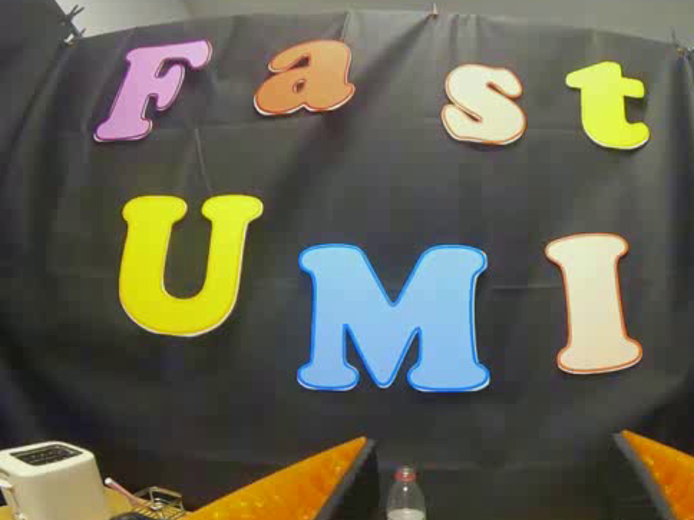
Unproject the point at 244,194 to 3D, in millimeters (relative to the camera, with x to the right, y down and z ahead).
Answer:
(-226, -156, 969)

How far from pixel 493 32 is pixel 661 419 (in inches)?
43.91

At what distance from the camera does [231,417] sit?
2.688 feet

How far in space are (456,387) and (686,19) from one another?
275.0 centimetres

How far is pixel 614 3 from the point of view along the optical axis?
1.883m

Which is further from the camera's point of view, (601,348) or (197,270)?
(197,270)

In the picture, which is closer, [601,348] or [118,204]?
[601,348]

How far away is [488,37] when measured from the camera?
3.350 ft

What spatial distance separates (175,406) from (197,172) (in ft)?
1.850

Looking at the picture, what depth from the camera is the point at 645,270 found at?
748mm

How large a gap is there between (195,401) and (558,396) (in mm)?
687

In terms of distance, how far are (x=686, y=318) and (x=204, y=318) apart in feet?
3.094

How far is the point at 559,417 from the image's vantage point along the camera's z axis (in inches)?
27.79

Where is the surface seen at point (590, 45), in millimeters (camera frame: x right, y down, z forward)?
(592, -652, 955)

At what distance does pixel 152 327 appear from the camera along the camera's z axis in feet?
2.929

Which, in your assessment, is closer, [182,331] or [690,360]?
[690,360]

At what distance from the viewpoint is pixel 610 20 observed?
1.938 meters

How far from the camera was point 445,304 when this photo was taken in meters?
0.810

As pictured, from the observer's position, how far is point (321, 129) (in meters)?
0.985

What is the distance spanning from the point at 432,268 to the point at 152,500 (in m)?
0.797

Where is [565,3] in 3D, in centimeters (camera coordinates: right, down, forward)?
(111.1, -167.6, 200.4)
